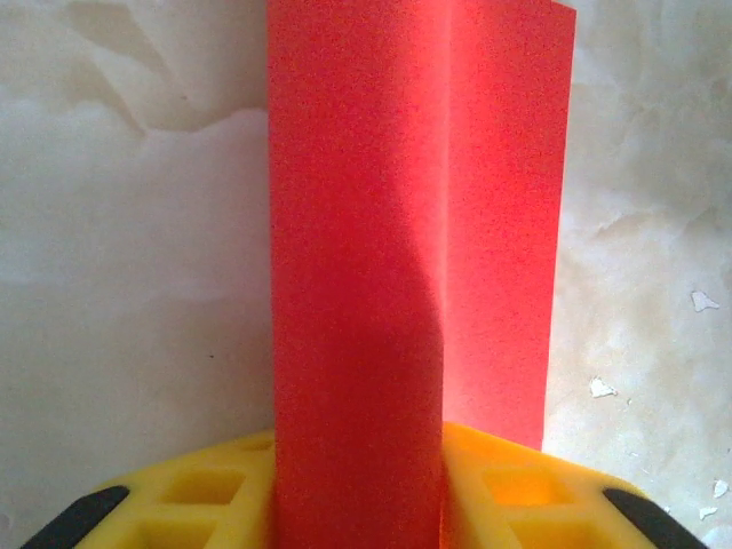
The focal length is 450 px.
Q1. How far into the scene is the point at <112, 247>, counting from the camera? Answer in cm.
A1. 7 cm or so.

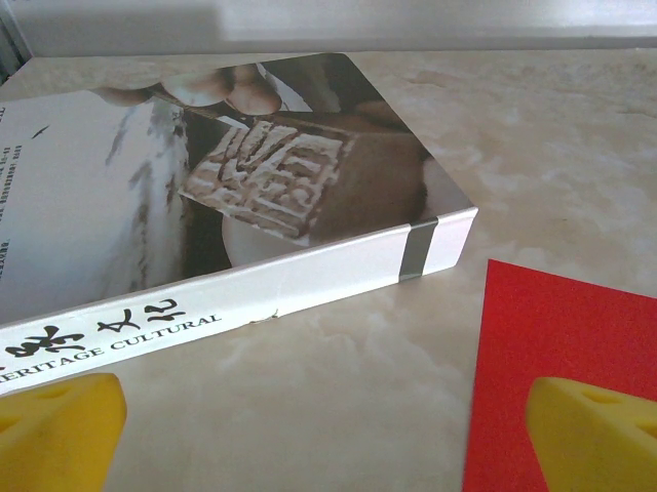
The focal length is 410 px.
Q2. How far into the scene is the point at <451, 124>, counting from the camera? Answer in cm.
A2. 29 cm or so.

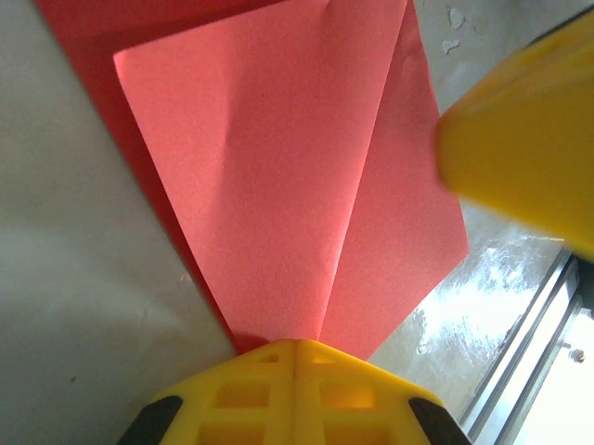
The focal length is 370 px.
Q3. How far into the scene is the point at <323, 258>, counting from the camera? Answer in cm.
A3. 10 cm or so.

